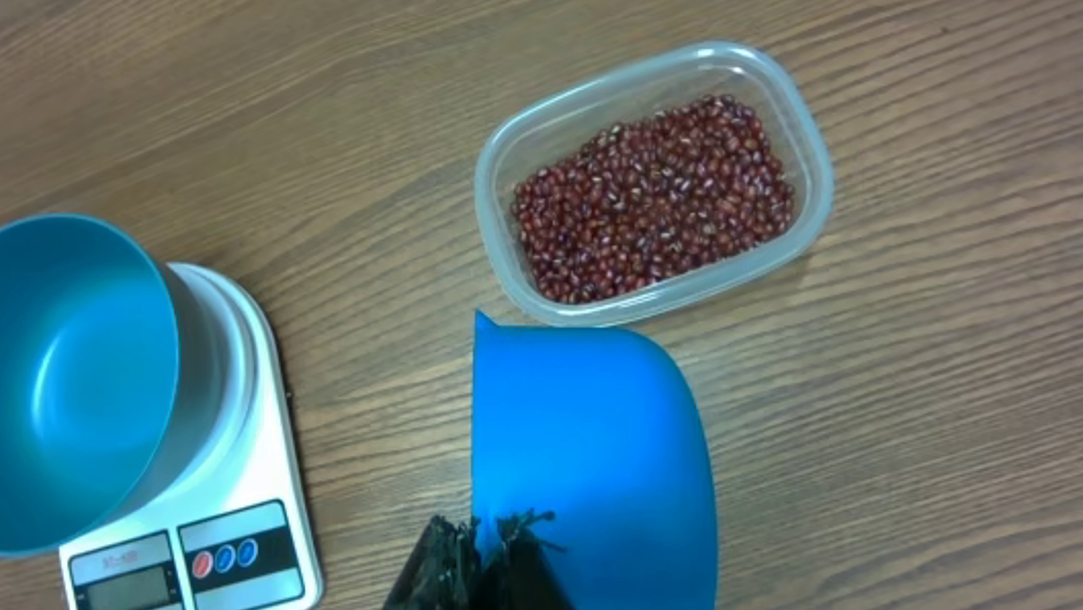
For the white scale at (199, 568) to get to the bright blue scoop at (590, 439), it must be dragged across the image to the right.
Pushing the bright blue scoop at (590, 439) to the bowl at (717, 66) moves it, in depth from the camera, farther
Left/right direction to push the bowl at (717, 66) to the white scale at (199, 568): left.
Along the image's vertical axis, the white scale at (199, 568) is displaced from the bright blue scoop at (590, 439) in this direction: down.
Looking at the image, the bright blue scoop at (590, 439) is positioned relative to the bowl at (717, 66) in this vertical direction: down.
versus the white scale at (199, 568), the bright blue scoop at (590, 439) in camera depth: closer
